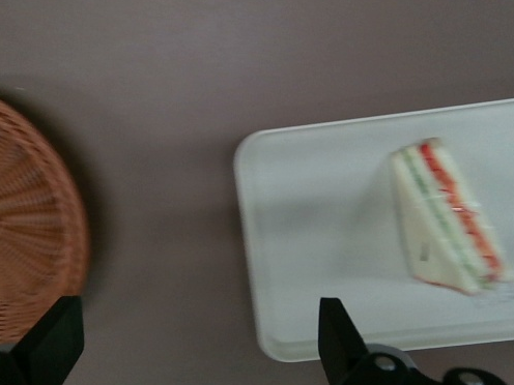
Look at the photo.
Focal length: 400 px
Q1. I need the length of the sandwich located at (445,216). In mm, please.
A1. It's 149 millimetres long.

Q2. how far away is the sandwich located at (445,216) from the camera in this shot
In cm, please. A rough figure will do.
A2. 35 centimetres.

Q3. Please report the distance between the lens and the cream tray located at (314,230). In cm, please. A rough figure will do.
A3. 43 centimetres.

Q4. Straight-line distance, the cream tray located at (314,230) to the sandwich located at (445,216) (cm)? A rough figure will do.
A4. Around 13 centimetres.

